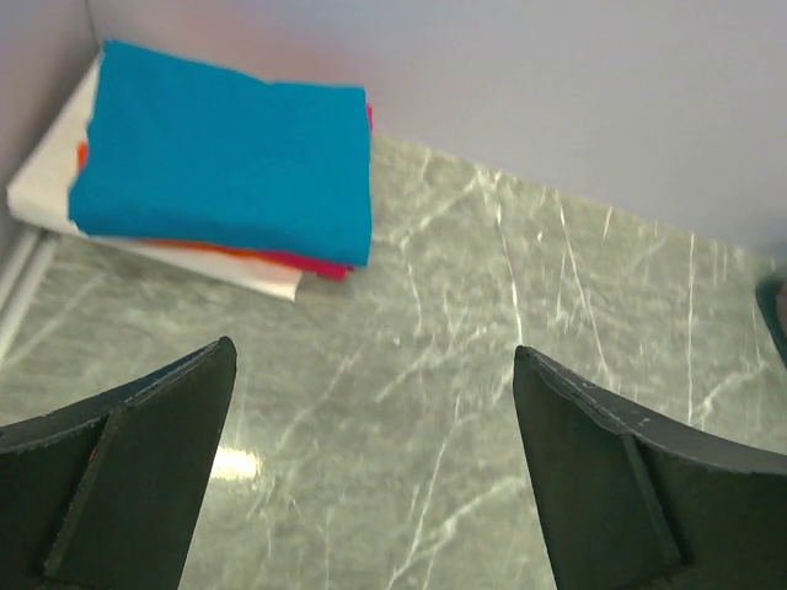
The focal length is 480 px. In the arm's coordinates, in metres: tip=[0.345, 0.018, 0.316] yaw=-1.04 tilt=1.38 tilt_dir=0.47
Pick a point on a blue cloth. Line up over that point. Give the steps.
Blue cloth: pixel (209, 154)
Where the gripper would land: (271, 478)
Gap right in the image ≈ -0.096 m
Gap up in the image ≈ 0.250 m
Image right, in the arm's axes = (cos(yaw), sin(yaw)) = (cos(-1.04), sin(-1.04)) = (0.506, -0.862)
Image up, in the arm's axes = (-sin(yaw), cos(yaw)) = (0.862, 0.506)
Move = gap right · image right + gap up · image up = -0.096 · (0.506, -0.862) + 0.250 · (0.862, 0.506) = (0.167, 0.209) m
New position = tip + move = (0.345, 0.018) + (0.167, 0.209) = (0.512, 0.227) m
Distance to move = √(0.167² + 0.209²) = 0.268 m
Lined up before the move (within 0.02 m)? 0.268 ≥ 0.02, so no
